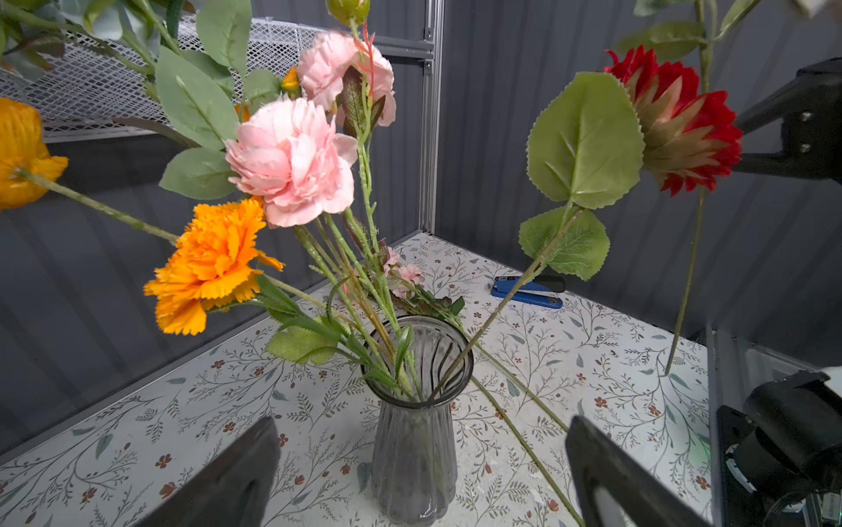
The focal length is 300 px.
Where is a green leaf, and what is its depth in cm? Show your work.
Pixel: (586, 138)
Edges: (548, 106), (633, 185)
Apparent size = √((633 − 548)² + (185 − 106)²) = 116 px
Actual size ≈ 7.4 cm
Depth = focal length × actual size / apparent size = 300 × 7.4 / 116 = 19.1 cm
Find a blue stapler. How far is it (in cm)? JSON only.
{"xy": [539, 291], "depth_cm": 64.6}
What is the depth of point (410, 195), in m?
0.889
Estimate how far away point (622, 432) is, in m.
0.424
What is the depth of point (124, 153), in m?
0.395
